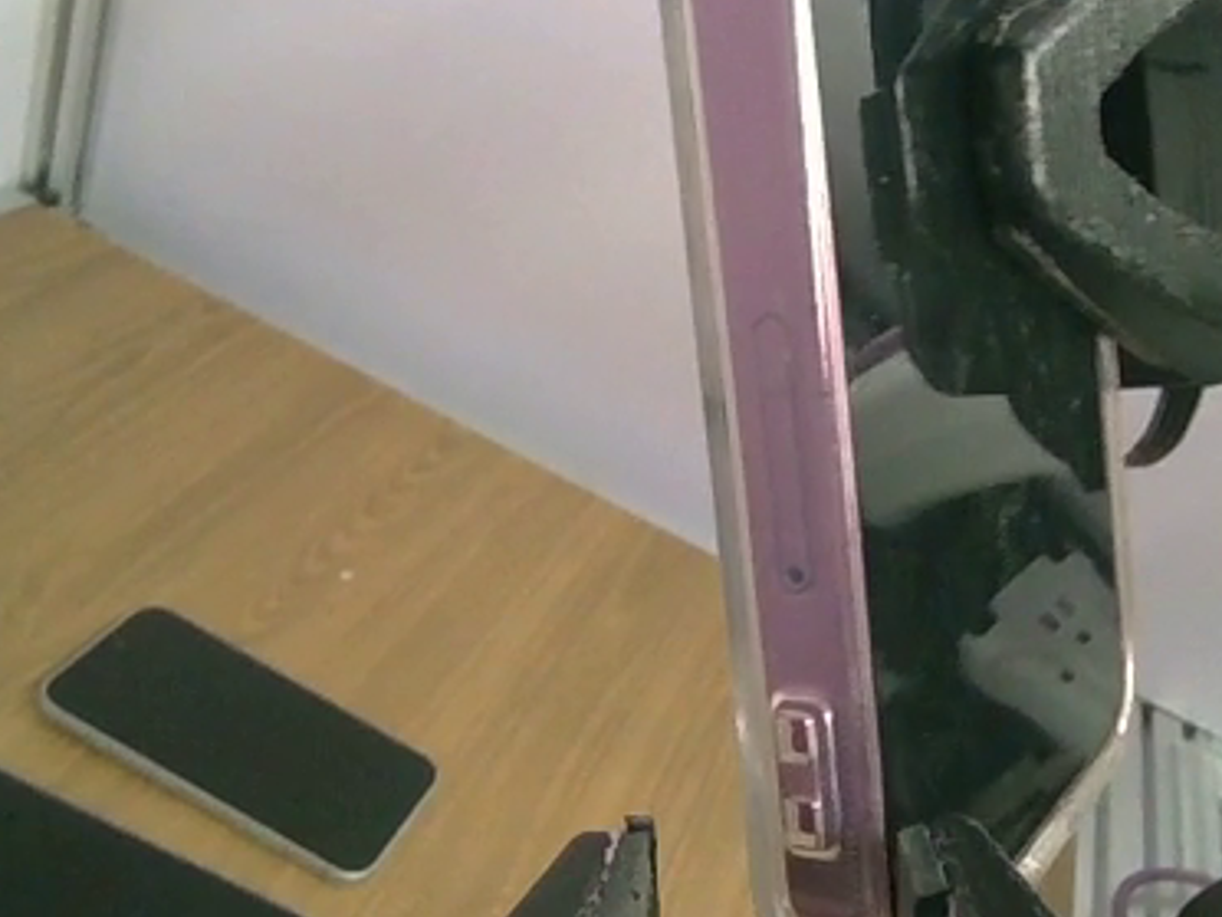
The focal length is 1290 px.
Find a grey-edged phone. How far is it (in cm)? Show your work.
Location: (179, 701)
Edges: (89, 651), (399, 830)
Apparent size = √((399 - 89)² + (830 - 651)²) = 358 px
Actual size ≈ 14.4 cm
Depth = focal length · actual size / apparent size = 1290 · 14.4 / 358 = 51.9 cm
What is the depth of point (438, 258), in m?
0.784
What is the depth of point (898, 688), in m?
0.098
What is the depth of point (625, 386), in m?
0.790
